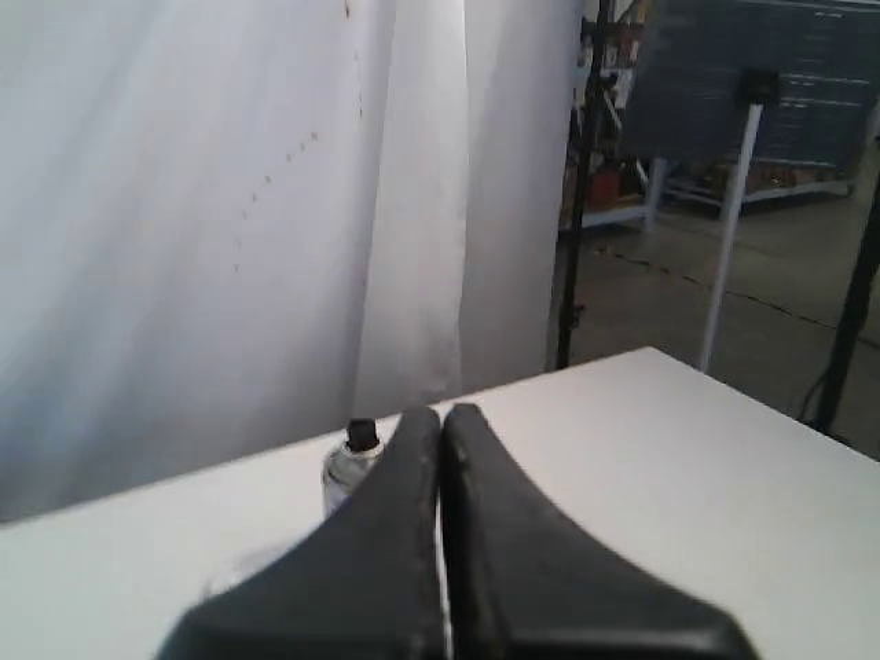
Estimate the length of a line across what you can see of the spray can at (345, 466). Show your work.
Actual span: about 6.6 cm
Endpoints: (323, 500), (375, 424)
Apparent span = sqrt((375 - 323)^2 + (500 - 424)^2) = 92 px
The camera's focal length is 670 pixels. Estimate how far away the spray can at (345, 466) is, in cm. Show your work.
Distance from the camera = focal length * actual span / apparent span = 670 * 6.6 / 92 = 48.1 cm
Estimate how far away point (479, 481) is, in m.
0.094
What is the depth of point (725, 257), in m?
1.279
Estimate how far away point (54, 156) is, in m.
0.688
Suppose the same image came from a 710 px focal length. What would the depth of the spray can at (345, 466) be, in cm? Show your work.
Distance from the camera = focal length * actual span / apparent span = 710 * 6.6 / 92 = 50.9 cm
